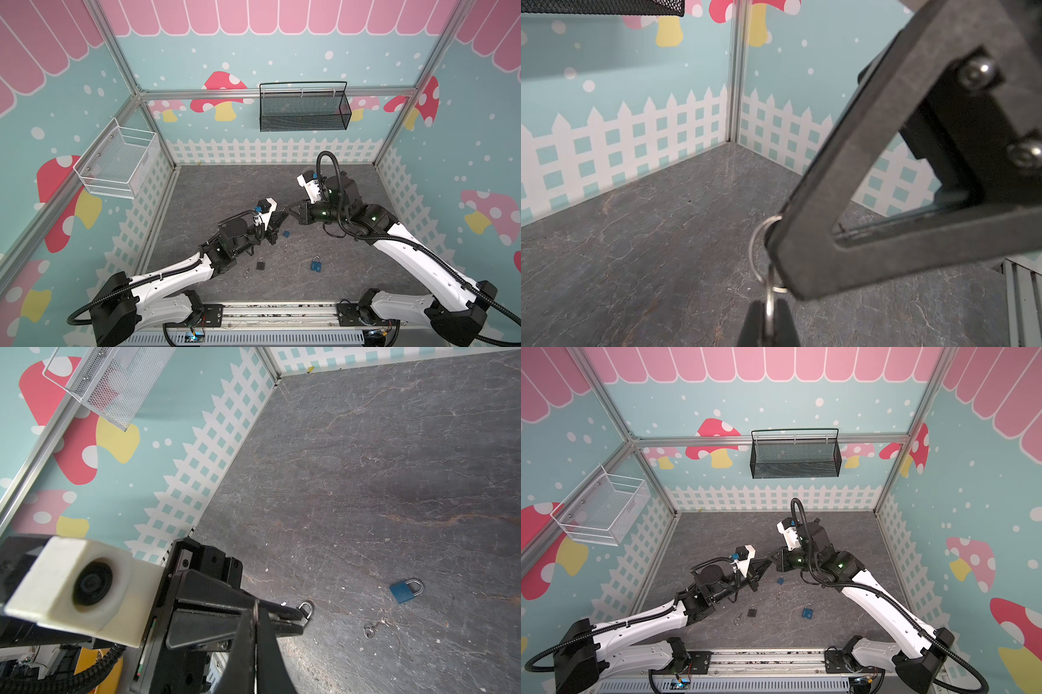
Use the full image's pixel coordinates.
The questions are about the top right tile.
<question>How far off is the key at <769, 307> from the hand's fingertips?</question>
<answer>1.7 centimeters</answer>
